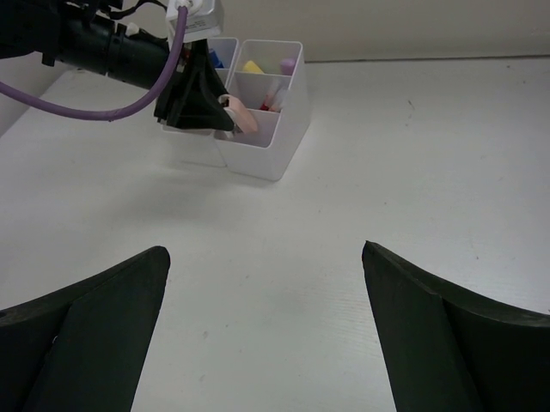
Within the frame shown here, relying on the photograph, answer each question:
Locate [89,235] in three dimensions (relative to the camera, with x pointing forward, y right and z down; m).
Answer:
(0.514, -0.285, 0.041)

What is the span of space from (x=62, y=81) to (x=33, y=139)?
0.206m

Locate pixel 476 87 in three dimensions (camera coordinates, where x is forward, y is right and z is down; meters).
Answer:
(0.545, 0.324, -0.196)

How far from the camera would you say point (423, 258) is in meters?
0.397

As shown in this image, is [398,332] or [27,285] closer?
[398,332]

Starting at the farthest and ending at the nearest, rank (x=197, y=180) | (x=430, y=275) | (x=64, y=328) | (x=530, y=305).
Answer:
1. (x=197, y=180)
2. (x=530, y=305)
3. (x=430, y=275)
4. (x=64, y=328)

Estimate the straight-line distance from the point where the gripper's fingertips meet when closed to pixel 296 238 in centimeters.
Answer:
29.8

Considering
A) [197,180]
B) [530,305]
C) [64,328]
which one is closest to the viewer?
[64,328]

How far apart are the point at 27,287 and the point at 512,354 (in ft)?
1.922

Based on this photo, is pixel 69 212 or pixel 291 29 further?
pixel 291 29

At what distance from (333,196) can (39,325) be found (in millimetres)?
425

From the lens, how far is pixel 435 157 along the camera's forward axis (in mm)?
479

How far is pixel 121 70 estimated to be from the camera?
336 mm

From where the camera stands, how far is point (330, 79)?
2.052ft

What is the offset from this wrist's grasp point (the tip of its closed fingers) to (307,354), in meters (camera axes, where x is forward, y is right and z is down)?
(0.211, 0.038, 0.136)

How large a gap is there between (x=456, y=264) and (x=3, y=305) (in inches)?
23.57

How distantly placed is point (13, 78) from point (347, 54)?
759mm

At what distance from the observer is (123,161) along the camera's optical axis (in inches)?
23.65

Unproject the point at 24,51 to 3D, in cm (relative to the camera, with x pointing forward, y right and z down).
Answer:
(28.9, -21.7, -13.5)

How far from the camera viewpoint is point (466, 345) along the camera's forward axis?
0.221 feet

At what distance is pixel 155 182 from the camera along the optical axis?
55.5 cm

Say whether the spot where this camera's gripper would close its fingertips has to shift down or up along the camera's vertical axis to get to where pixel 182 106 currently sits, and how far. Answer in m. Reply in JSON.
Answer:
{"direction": "up", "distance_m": 0.132}

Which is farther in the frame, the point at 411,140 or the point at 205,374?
the point at 411,140

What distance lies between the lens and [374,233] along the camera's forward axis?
0.428 m

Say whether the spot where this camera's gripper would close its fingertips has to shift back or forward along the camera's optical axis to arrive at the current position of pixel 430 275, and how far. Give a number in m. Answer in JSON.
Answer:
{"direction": "back", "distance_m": 0.048}

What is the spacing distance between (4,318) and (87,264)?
18.42 inches

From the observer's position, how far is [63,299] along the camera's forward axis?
0.087 metres
